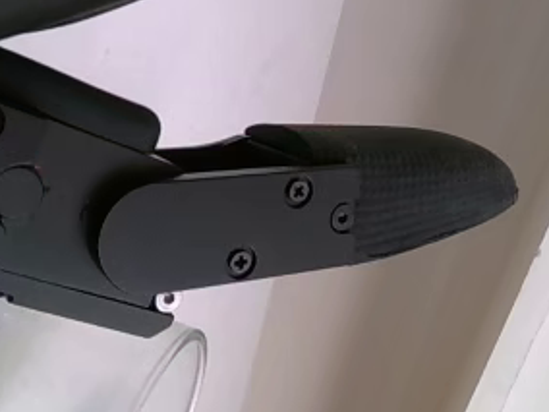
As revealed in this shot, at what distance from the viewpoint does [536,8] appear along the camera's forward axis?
465 mm

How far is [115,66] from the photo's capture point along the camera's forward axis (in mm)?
282

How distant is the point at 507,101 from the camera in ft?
1.632

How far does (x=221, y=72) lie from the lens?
368mm

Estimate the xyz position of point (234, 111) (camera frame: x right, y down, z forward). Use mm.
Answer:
(-21, -50, 400)

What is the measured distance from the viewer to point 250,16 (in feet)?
1.228

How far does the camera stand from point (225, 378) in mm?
579

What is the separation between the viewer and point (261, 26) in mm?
394

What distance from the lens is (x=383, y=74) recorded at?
51.3 centimetres

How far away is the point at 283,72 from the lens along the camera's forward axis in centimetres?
44.2
